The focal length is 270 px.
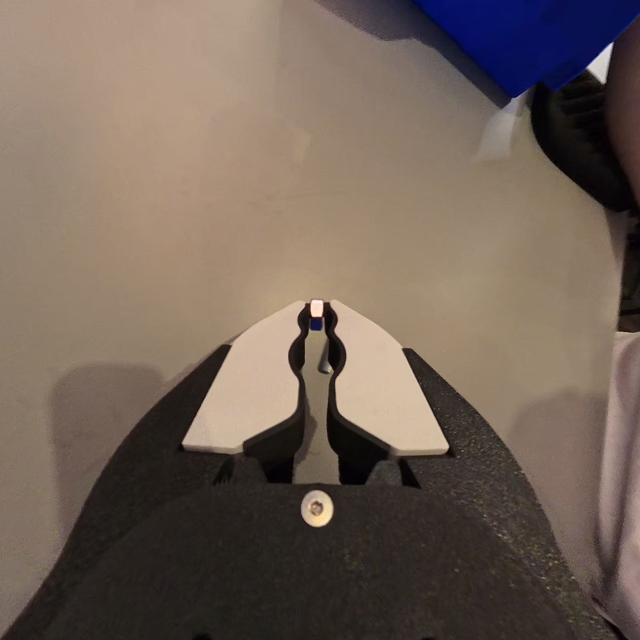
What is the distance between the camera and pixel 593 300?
0.29 m

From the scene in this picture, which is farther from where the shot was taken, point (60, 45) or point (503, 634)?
point (60, 45)

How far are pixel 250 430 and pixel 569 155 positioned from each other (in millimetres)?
406

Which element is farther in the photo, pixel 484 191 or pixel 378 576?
pixel 484 191

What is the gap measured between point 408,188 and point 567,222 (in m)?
0.21

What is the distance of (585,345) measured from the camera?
278mm

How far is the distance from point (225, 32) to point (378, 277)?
0.646ft

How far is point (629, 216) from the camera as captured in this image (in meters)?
0.34

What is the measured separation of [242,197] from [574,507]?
0.39m

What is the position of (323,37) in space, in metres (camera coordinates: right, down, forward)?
(0.002, -0.220, 0.208)

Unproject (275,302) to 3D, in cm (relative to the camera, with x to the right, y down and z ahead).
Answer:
(-2.9, -1.1, 17.5)

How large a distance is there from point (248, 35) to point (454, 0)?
0.19 metres

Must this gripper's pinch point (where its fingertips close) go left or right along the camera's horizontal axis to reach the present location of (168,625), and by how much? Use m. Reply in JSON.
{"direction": "left", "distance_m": 0.020}

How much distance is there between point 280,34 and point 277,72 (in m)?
0.03

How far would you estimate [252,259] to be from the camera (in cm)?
17.2

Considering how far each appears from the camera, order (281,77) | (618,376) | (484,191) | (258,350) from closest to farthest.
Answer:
(258,350) → (281,77) → (484,191) → (618,376)

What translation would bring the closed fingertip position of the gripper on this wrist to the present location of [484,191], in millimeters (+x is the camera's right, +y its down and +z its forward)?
(156, -113, 108)

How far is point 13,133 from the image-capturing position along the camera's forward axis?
138 millimetres

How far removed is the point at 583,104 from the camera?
0.29m

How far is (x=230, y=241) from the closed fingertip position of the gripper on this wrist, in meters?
0.07

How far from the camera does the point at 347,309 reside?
0.389ft

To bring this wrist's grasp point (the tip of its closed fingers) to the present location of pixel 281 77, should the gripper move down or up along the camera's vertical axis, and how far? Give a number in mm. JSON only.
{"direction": "up", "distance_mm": 167}

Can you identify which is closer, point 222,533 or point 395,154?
point 222,533

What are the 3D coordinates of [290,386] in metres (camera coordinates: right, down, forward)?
(-0.009, 0.020, 0.079)

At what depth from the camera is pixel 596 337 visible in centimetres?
28.5

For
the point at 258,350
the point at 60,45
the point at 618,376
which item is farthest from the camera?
the point at 618,376

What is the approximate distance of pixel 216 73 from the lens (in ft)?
0.58
